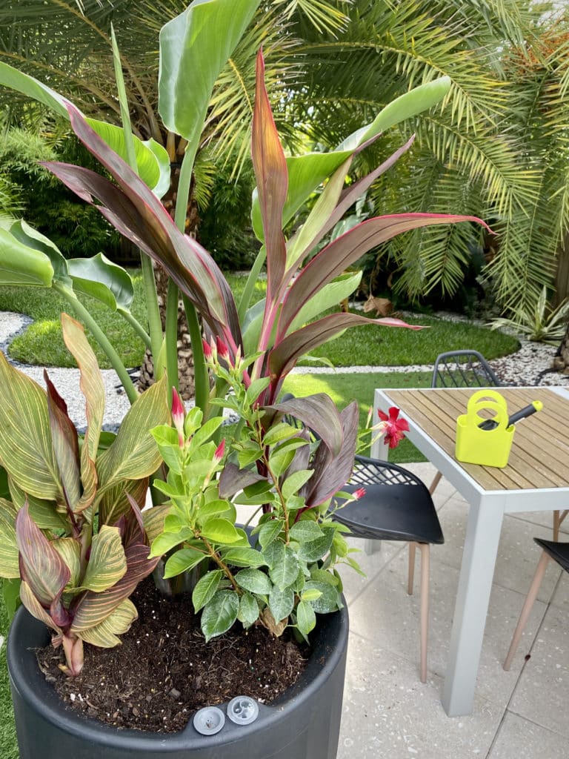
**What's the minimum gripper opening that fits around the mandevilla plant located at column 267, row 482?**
29.4 centimeters

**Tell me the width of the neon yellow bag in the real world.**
15.6 centimeters

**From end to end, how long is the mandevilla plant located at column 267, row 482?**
45.7 centimeters

